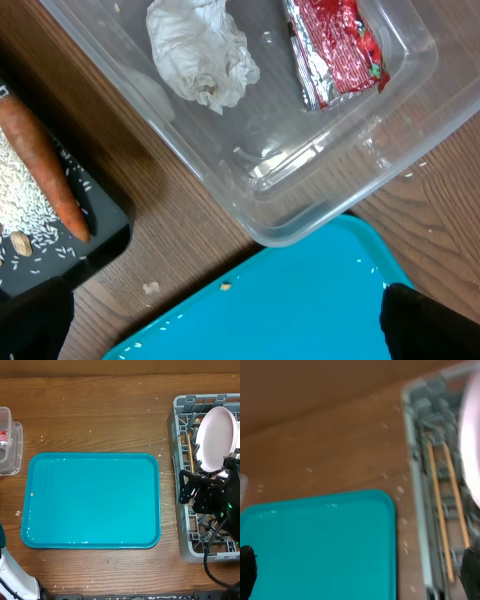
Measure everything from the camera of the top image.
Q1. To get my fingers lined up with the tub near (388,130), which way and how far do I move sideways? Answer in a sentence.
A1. For the fingers to line up with the tub near (388,130), the hand should shift 13.4 cm right.

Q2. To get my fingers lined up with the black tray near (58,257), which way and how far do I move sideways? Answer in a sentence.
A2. For the fingers to line up with the black tray near (58,257), the hand should shift 15.2 cm left.

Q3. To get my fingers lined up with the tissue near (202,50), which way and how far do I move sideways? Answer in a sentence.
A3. For the fingers to line up with the tissue near (202,50), the hand should shift 1.7 cm left.

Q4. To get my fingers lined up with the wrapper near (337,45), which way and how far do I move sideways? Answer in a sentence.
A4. For the fingers to line up with the wrapper near (337,45), the hand should shift 7.4 cm right.

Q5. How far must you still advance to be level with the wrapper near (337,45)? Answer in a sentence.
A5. Depth-wise, along the approach, the wrapper near (337,45) lies in front of the fingers by 16.6 cm.

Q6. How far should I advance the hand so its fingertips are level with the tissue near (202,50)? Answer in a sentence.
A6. Ignoring sideways offset, the tissue near (202,50) is ahead of the fingertips along the tool axis by 15.8 cm.

